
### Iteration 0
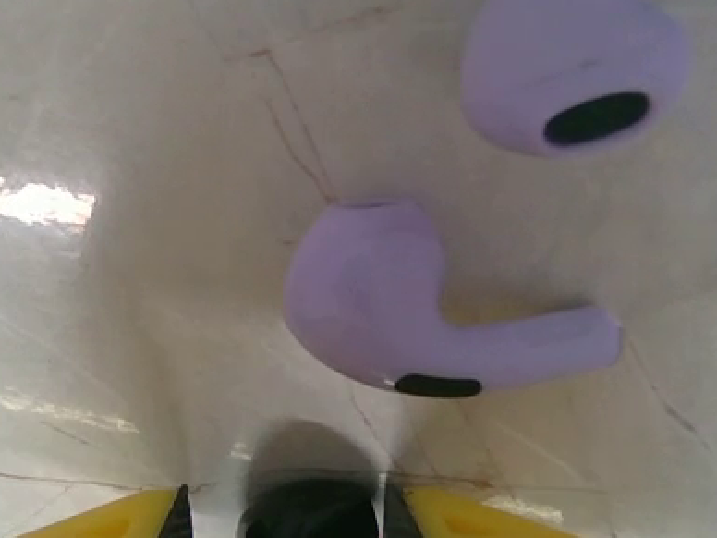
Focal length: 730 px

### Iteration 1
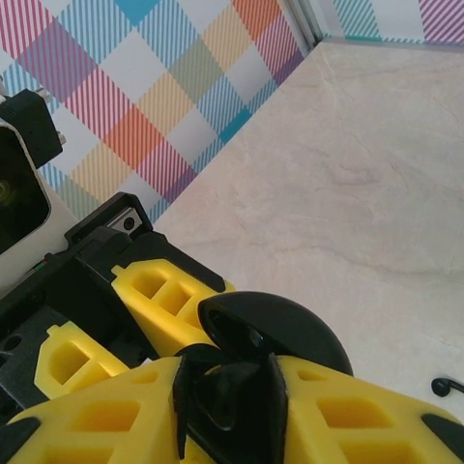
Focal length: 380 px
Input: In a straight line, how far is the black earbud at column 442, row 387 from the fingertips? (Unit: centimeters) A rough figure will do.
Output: 34 cm

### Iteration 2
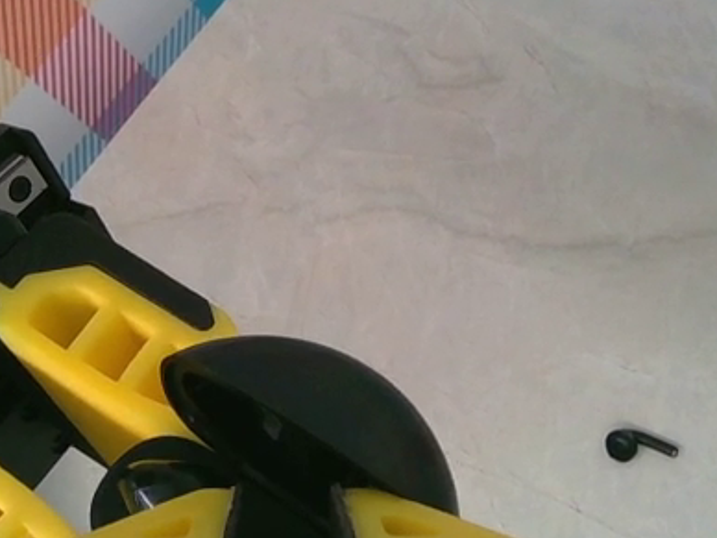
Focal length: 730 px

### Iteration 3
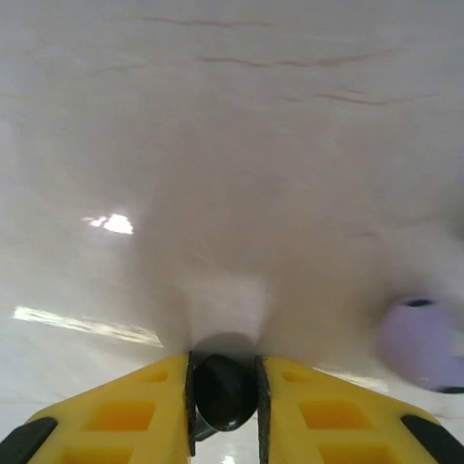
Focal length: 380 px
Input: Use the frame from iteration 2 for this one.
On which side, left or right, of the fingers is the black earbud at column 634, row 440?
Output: Right
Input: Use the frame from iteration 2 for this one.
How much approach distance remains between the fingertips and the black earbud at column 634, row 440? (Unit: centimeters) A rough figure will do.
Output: 22 cm
